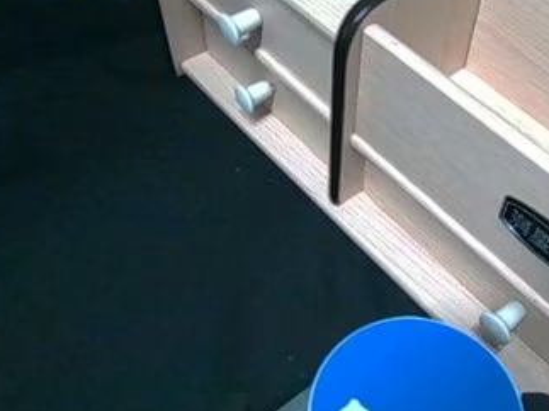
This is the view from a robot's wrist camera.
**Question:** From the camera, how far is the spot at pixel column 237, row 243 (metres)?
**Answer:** 0.261 metres

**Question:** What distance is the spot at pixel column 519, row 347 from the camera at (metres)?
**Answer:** 0.220 metres

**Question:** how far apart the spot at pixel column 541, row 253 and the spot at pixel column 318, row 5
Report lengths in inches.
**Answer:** 4.2 inches

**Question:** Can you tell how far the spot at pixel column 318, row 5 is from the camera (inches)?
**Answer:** 8.6 inches

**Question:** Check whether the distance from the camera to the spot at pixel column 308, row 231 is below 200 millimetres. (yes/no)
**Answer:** No

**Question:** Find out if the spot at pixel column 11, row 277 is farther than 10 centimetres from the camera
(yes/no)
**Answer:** Yes

